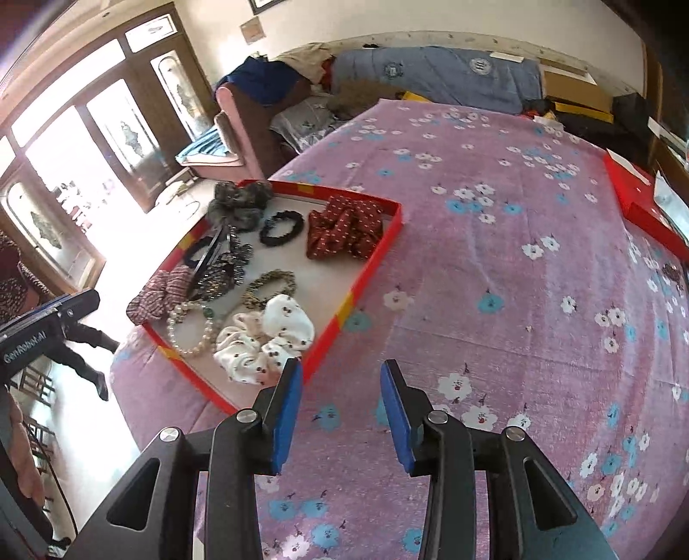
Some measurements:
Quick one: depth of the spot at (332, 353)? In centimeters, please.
23

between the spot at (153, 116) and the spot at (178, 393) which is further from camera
spot at (153, 116)

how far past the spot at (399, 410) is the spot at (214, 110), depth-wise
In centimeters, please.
256

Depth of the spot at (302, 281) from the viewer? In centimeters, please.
27

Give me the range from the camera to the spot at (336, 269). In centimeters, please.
27

